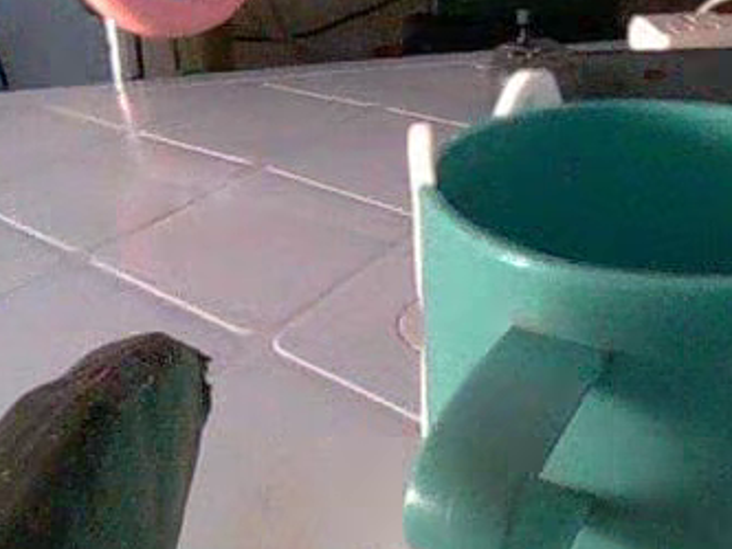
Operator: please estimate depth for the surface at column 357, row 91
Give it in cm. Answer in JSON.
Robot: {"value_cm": 55.1}
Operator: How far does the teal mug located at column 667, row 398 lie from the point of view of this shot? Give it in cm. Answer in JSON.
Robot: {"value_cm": 12.6}
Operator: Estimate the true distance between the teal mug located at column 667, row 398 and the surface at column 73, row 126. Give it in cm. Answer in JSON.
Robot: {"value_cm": 46.3}
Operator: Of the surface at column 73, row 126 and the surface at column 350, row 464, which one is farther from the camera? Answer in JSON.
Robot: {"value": "surface at column 73, row 126"}
